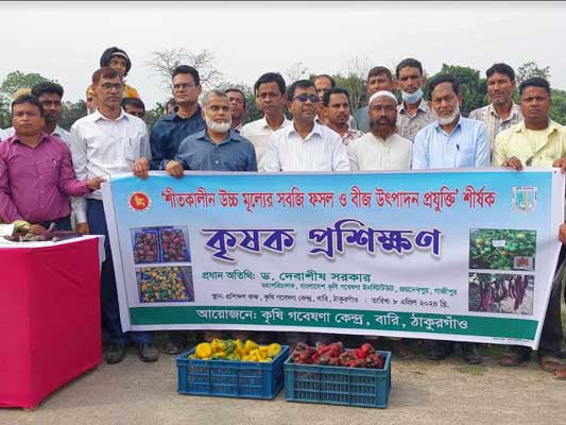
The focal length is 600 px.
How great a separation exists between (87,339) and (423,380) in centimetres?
251

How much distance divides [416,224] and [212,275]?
1686 mm

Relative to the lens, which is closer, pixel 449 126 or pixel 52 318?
pixel 52 318

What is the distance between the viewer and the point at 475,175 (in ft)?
14.4

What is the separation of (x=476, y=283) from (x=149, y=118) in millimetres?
29688

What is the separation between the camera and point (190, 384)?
4.11 m

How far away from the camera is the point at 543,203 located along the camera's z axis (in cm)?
427

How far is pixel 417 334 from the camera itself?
4.62 meters

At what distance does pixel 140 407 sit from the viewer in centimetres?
395

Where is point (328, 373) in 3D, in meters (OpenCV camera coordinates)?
(0.29, 1.03, 3.85)

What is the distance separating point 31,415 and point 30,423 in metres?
0.11

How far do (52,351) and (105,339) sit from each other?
1277 mm

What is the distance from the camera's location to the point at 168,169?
4.83 m

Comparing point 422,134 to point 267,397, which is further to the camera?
point 422,134

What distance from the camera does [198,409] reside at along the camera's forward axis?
12.7ft

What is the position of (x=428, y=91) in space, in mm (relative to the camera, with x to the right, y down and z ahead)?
(1278, -1059, 5263)

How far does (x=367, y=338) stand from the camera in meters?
5.20

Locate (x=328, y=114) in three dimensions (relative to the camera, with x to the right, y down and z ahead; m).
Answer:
(0.43, -0.92, 5.66)

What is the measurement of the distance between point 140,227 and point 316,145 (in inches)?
63.1

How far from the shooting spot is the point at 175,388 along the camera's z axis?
14.0 feet
